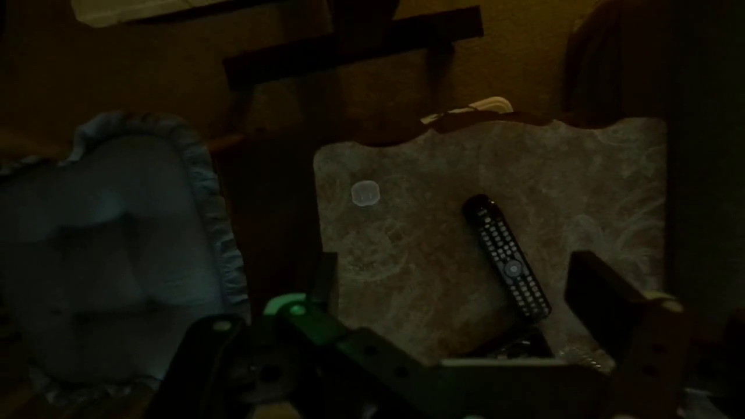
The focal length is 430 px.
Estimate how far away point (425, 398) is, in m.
0.07
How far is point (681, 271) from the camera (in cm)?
65.9
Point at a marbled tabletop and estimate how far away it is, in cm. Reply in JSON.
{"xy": [434, 248], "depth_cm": 63.9}
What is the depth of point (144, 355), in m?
0.76
